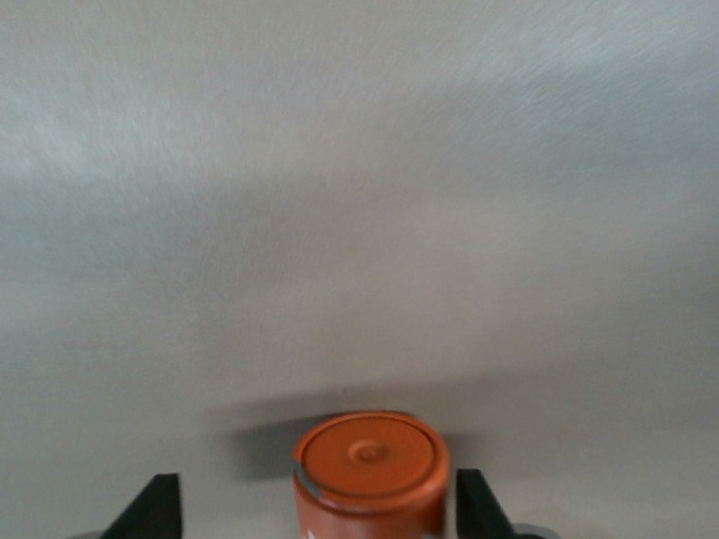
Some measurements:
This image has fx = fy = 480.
How should the TCP move vertically in its camera image, up or down, to point straight at the orange cylinder near <370, 476>? Answer: up
Looking at the image, does the orange cylinder near <370, 476> sit to the right of the end effector? Answer: yes
How far does the camera sit from the orange cylinder near <370, 476>? Answer: 13.1cm
